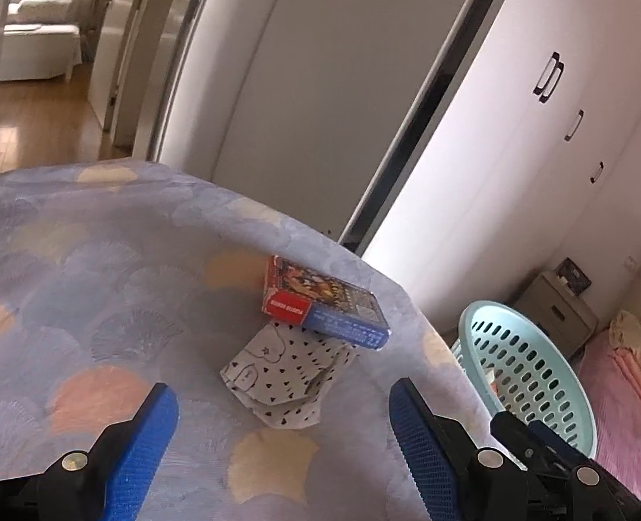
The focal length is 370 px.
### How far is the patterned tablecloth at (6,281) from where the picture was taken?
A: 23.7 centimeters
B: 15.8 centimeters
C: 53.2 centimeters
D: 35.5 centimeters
B

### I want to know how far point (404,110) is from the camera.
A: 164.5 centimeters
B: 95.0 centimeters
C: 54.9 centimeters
C

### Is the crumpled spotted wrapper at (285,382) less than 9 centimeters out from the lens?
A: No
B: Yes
A

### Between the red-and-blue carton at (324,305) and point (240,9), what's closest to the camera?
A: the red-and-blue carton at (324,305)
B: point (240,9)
A

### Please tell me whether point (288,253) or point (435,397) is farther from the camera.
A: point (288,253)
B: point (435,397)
A

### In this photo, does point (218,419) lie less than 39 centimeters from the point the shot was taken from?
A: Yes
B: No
A

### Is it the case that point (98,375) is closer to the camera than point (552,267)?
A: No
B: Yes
B

